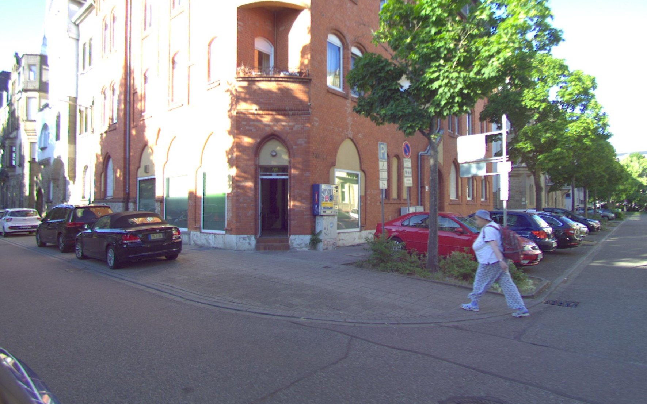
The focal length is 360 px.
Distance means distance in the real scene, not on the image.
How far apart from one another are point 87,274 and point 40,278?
2.97 ft

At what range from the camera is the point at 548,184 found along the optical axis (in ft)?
144

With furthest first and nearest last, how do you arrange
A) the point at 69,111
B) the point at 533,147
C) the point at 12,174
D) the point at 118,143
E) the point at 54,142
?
1. the point at 12,174
2. the point at 54,142
3. the point at 69,111
4. the point at 118,143
5. the point at 533,147

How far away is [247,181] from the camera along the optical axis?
12.0 m

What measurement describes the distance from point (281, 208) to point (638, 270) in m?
13.6

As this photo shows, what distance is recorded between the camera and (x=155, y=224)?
9684 millimetres

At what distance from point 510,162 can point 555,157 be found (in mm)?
10505

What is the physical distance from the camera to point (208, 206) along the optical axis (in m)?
13.2

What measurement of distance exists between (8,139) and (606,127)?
175 ft

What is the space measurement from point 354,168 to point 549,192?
41.0m

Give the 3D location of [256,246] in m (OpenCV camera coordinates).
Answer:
(-2.20, 1.44, 11.99)

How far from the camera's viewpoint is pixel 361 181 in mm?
14608

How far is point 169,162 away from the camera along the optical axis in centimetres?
1511

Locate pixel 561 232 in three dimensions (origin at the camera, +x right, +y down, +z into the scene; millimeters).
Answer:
(8234, 1020, 12804)

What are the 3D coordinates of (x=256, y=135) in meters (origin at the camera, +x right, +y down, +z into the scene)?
(-2.24, -2.17, 12.06)

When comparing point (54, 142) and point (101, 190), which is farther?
point (54, 142)

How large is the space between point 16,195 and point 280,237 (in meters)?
36.3

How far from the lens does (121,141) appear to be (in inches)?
695

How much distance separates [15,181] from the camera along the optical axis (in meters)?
35.7

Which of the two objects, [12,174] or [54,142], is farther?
[12,174]

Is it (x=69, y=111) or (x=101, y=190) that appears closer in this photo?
(x=101, y=190)

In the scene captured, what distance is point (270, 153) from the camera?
12.3 meters

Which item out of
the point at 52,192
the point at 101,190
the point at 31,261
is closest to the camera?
the point at 31,261
